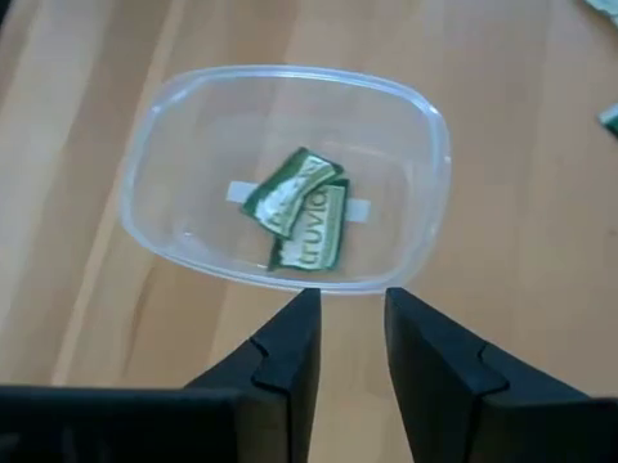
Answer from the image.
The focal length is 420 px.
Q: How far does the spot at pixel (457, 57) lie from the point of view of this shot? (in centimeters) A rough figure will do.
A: 22 cm
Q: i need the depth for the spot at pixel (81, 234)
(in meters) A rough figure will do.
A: 0.25 m
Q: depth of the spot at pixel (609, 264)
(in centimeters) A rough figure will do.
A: 18 cm
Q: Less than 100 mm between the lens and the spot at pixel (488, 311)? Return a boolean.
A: false
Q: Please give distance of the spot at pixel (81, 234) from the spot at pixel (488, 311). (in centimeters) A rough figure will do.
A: 23 cm
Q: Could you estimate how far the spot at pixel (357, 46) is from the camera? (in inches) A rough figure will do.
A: 9 in
